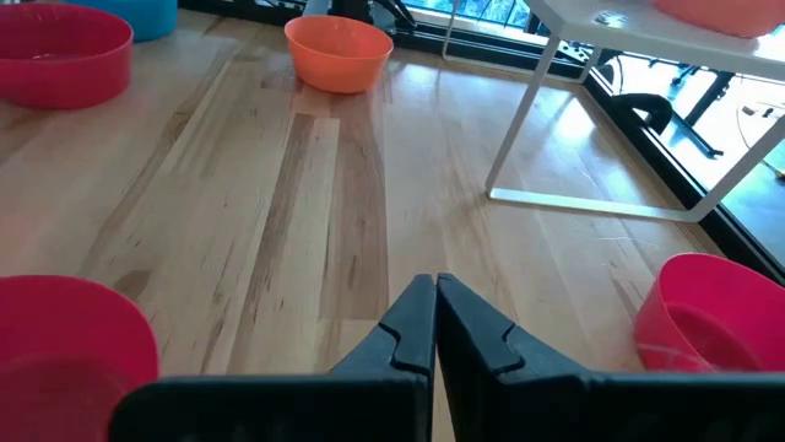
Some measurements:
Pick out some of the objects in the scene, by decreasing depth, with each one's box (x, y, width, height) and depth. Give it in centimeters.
1. pink bowl: [0, 2, 132, 107]; 37.0 cm
2. pink bowl: [634, 253, 151, 119]; 29.4 cm
3. pink bowl: [0, 275, 158, 167]; 19.1 cm

